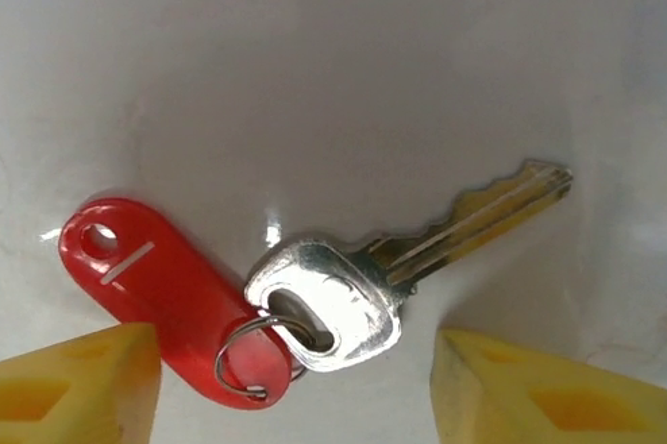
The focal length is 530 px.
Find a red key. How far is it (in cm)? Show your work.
Location: (138, 267)
Edge pixels: (78, 212), (280, 397)
Apparent size = √((280 - 78)² + (397 - 212)²) = 274 px
True size ≈ 4.9 cm
Depth = focal length × true size / apparent size = 530 × 4.9 / 274 = 9.5 cm
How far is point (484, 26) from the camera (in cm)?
6.9
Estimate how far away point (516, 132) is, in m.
0.074
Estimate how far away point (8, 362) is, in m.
0.075
